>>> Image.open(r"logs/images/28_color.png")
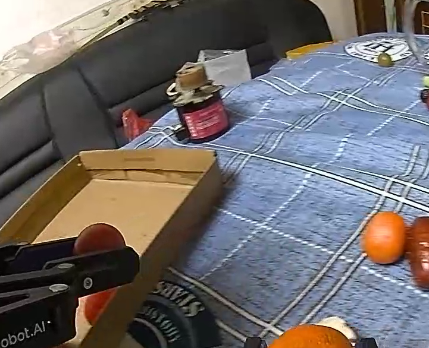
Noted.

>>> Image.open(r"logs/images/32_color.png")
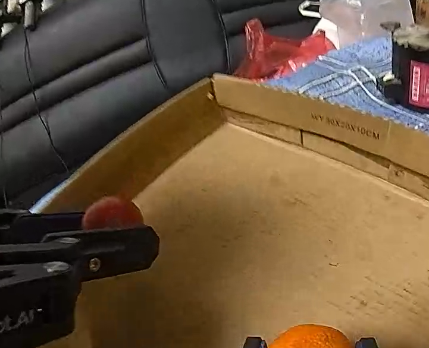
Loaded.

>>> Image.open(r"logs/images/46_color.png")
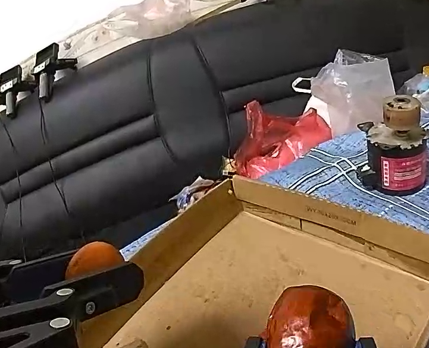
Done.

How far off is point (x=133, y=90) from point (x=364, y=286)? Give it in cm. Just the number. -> 97.2
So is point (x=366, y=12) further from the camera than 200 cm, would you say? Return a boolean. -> false
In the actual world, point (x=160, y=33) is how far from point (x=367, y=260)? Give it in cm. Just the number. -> 105.5
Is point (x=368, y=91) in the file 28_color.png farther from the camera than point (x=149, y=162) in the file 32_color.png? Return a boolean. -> true
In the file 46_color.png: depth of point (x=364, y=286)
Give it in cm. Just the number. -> 23.2
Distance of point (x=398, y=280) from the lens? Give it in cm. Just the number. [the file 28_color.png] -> 19.8
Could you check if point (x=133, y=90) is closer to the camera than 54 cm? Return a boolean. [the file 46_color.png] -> false
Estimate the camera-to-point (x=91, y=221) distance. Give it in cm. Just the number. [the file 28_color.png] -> 36.1
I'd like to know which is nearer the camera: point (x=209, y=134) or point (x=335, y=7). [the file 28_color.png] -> point (x=209, y=134)
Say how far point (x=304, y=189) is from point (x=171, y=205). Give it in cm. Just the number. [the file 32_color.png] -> 7.7
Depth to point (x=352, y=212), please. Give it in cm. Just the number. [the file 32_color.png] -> 17.7
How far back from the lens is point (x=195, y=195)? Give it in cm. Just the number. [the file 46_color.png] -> 100.1
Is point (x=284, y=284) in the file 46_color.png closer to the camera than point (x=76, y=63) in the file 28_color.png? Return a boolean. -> true
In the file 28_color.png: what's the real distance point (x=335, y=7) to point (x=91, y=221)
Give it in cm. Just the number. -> 155.7
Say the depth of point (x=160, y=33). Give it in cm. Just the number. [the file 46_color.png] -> 111.7
